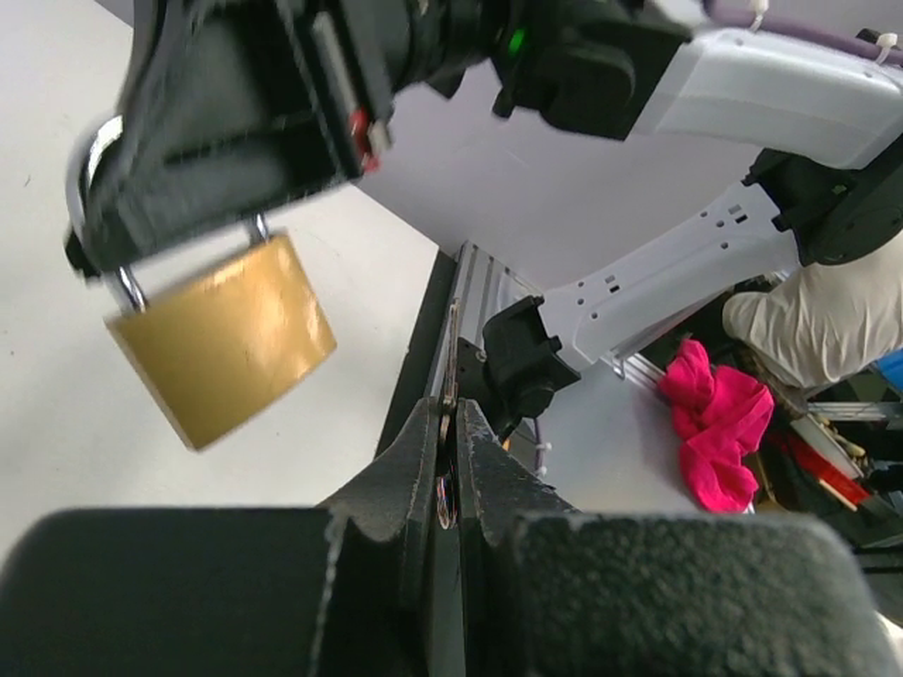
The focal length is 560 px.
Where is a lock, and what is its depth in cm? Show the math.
Position in the image: (217, 346)
Edge pixels: (137, 373), (302, 270)
Apparent size = √((302 - 137)² + (373 - 270)²) = 195 px
Real size ≈ 6.7 cm
Depth = focal length · real size / apparent size = 560 · 6.7 / 195 = 19.2 cm
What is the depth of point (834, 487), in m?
2.249
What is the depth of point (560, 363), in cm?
46.8
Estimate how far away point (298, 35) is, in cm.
17.0
